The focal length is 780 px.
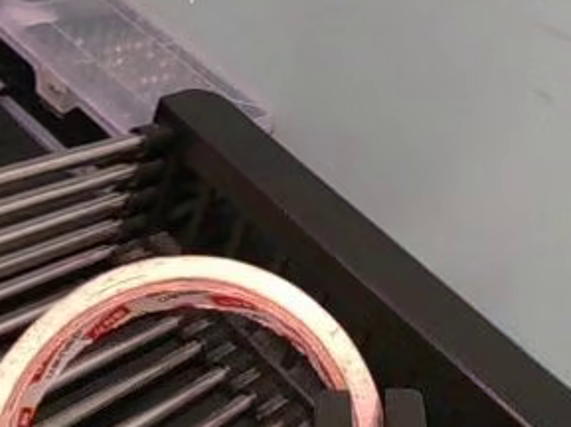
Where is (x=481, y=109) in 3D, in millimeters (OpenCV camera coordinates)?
(91, -48, 356)

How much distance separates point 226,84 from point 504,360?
247 mm

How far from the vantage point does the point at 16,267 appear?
0.32 meters

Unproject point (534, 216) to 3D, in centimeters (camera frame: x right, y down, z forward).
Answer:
(11.5, 0.1, 35.4)

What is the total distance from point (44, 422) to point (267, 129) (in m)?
0.21

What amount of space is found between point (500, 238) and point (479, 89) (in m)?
0.07

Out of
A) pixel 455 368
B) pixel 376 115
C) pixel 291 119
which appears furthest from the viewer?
pixel 291 119

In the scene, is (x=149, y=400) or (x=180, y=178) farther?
(x=180, y=178)

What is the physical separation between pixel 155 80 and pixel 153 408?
0.20 meters

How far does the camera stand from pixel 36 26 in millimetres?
434

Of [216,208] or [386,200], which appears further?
[386,200]

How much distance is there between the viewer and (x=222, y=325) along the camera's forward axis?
347mm

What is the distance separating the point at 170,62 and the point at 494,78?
196mm

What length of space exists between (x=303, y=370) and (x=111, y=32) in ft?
0.78

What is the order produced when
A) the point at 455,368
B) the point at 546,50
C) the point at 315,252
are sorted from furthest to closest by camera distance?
1. the point at 546,50
2. the point at 315,252
3. the point at 455,368

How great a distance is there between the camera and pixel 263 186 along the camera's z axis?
0.31 m

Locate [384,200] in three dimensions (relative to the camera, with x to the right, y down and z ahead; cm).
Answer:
(5.2, -0.7, 40.9)

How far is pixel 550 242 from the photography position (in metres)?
0.35

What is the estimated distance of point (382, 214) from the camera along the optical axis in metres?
0.41

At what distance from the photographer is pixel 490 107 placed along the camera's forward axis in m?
0.35

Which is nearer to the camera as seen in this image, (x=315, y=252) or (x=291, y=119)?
(x=315, y=252)

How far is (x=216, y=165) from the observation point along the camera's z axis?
326 millimetres

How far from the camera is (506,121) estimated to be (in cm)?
34.9
